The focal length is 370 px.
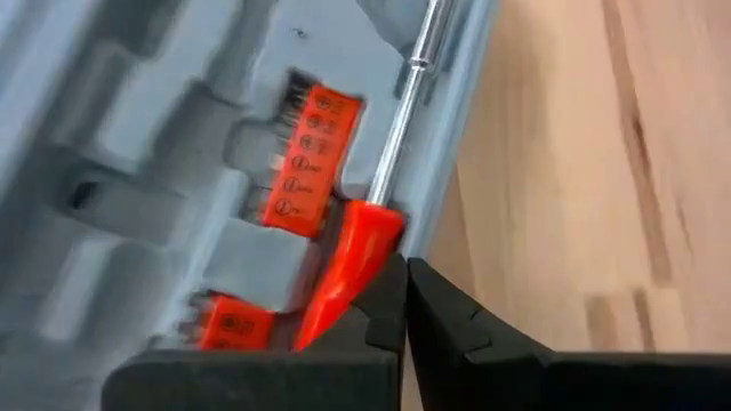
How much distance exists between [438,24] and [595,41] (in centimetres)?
8.6

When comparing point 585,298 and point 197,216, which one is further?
point 585,298

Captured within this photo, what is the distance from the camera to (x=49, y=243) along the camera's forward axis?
0.338 feet

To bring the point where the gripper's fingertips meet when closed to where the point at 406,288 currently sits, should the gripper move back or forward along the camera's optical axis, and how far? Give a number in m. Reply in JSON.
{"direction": "back", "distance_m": 0.024}

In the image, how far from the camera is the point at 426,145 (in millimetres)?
115

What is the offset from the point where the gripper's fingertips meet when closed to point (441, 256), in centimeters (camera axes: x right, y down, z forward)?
(1.7, -0.2, 2.6)

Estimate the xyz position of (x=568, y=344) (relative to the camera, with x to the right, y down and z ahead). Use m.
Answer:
(0.075, 0.051, 0.138)

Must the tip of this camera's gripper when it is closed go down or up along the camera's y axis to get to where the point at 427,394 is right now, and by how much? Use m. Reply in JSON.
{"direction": "down", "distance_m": 0.021}

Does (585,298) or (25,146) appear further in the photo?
(585,298)

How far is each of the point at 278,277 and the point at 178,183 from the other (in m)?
0.043

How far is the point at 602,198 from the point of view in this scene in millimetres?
148

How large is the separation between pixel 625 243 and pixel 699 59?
93 millimetres

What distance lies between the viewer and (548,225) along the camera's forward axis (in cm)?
14.3

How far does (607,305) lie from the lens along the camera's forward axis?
14.2 centimetres

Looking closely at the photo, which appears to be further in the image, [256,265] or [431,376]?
[256,265]

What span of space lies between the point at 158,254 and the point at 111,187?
0.95 inches

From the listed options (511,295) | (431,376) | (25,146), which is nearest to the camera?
(431,376)

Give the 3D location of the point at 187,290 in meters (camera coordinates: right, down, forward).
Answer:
(-0.052, 0.024, 0.106)

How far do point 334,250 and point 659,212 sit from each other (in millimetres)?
136

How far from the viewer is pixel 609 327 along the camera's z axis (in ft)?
0.462

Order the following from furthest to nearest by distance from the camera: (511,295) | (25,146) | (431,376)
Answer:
(511,295) → (25,146) → (431,376)

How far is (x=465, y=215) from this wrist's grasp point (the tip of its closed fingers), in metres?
0.043

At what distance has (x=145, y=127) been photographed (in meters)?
0.109

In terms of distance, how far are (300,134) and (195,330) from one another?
0.210 feet

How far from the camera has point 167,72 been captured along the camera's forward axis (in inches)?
4.39

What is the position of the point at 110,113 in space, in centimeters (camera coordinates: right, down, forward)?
(-7.6, -2.8, 10.7)

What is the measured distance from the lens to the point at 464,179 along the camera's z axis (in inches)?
5.55
